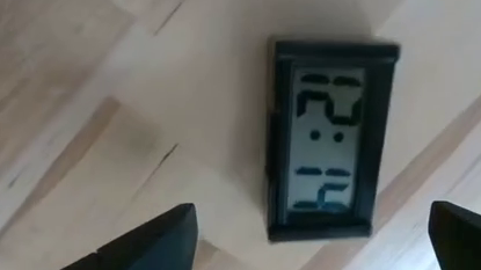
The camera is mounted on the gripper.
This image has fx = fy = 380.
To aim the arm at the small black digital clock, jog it 0.1 cm right and 2.0 cm up.
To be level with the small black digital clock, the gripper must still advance 0.8 cm.
